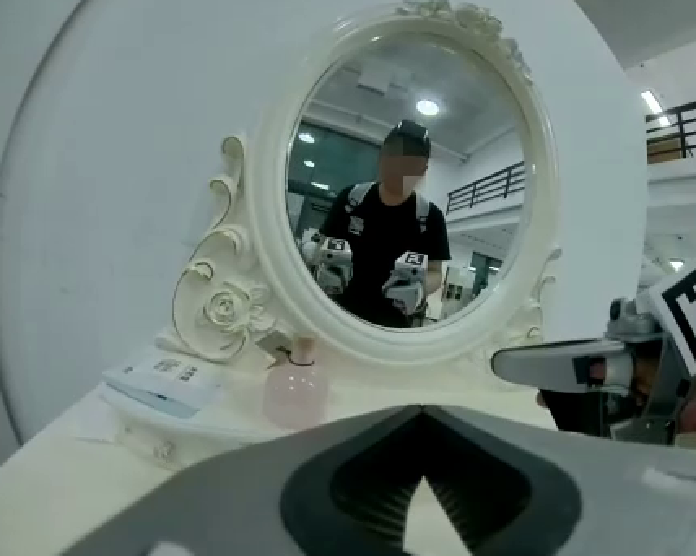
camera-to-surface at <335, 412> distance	30.4 cm.
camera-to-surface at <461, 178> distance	40.1 cm.
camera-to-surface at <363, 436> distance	7.2 cm.
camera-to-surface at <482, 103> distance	37.9 cm.
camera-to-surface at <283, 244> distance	33.4 cm.
